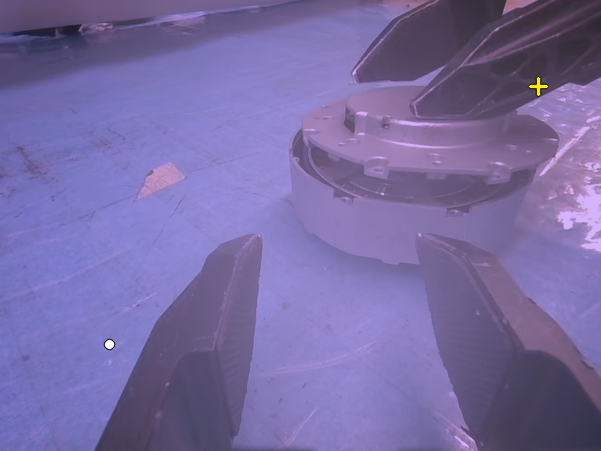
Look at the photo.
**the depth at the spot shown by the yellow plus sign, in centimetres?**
10.7 centimeters

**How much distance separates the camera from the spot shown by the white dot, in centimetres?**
12.0 centimeters

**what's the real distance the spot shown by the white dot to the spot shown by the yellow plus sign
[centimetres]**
15.5 centimeters

